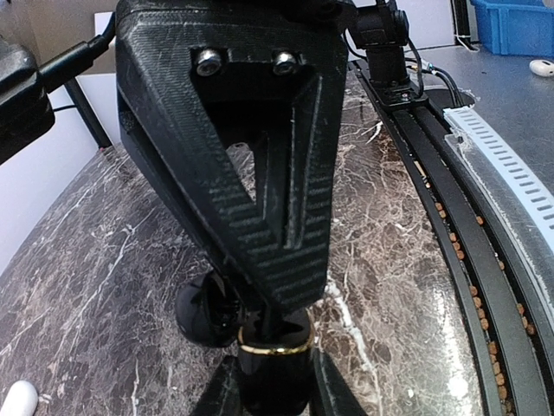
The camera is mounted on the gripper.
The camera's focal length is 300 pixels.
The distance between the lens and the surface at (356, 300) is 19.2 cm.
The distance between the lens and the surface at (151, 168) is 8.4 cm.
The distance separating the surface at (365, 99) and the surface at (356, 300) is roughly 34.5 cm.
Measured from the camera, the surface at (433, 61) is 48.0 cm away.
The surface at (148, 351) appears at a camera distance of 20.9 cm.
